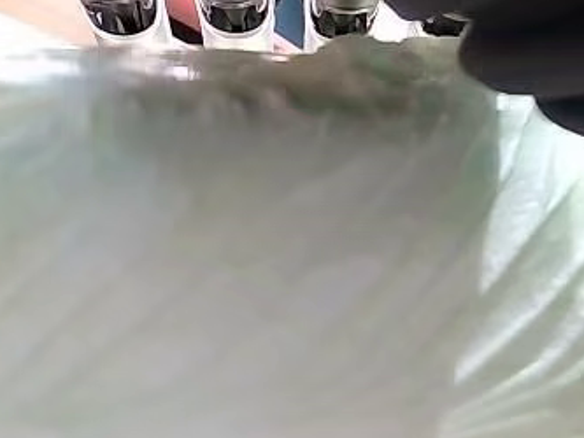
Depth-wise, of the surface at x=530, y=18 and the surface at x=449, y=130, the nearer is the surface at x=530, y=18.
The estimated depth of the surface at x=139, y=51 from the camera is 10 cm.
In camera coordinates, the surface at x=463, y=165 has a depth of 10 cm.
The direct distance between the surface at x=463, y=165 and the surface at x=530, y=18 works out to 4 cm.
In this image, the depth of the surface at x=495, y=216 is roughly 10 cm.
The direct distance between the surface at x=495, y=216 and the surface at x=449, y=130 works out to 2 cm.
